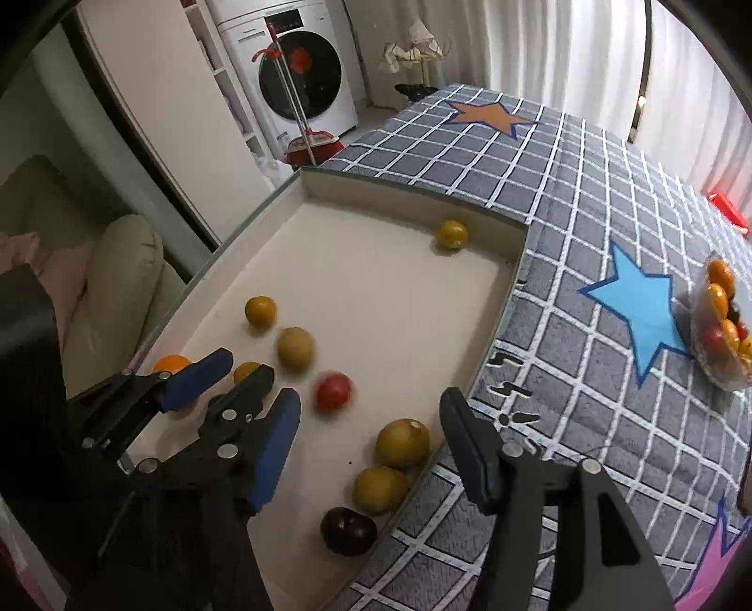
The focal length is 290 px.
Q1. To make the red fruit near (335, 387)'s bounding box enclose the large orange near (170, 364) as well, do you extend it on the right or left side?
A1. Left

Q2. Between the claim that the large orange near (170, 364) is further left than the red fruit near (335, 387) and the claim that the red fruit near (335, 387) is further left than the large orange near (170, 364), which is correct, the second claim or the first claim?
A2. The first claim

